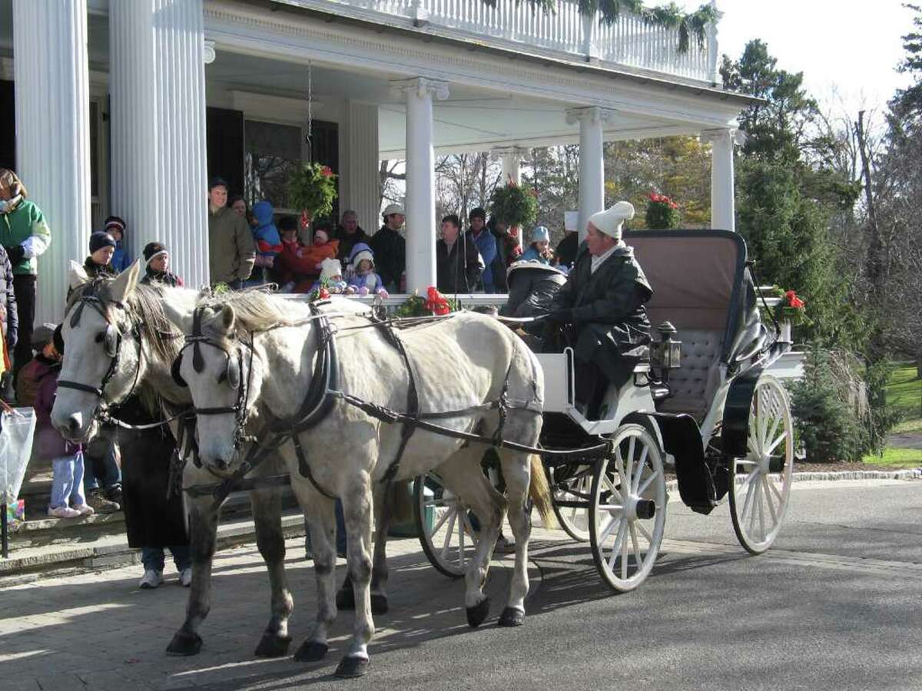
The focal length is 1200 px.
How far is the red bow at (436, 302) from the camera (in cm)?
1333.6
